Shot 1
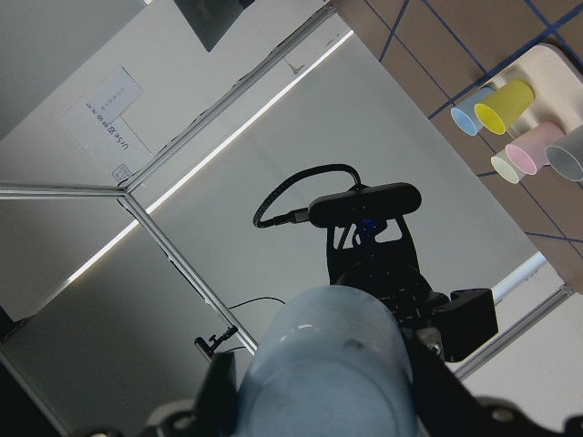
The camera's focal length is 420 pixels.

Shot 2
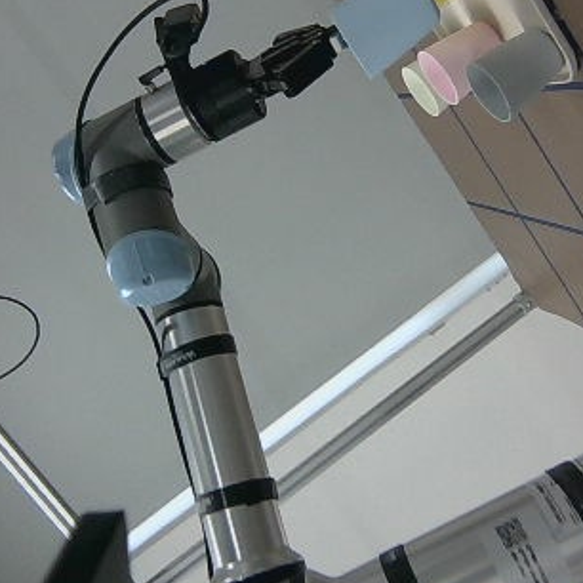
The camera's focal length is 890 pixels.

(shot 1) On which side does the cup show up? right
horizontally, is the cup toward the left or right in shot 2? right
